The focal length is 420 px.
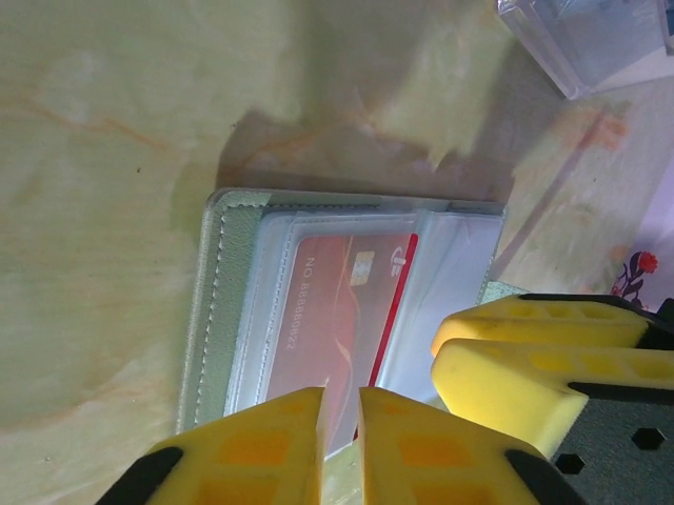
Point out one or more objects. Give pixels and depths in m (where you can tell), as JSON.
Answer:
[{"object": "card", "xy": [337, 305], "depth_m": 0.125}, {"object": "clear sleeve", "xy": [448, 264]}, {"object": "holder", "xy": [223, 317], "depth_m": 0.100}]

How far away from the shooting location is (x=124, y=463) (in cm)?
10.1

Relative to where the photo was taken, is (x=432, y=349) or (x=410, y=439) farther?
(x=432, y=349)

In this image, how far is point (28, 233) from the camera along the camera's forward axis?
7.0 centimetres

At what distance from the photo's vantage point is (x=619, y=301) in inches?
5.64

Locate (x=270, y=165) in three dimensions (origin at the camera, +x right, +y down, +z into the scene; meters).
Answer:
(-0.016, -0.021, 0.099)

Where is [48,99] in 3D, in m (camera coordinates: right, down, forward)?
(-0.046, -0.024, 0.065)

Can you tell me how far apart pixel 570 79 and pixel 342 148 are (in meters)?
0.149

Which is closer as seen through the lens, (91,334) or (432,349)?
(91,334)

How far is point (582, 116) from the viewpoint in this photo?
24.2 centimetres

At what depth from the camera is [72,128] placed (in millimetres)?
68

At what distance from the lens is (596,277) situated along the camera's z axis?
1.544 ft

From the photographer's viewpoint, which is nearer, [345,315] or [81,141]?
[81,141]

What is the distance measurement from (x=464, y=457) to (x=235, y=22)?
3.49 inches

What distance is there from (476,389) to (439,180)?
0.078 metres

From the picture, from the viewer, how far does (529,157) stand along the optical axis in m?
0.208

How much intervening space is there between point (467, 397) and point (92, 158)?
0.107 meters

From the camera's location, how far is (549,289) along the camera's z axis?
335 mm
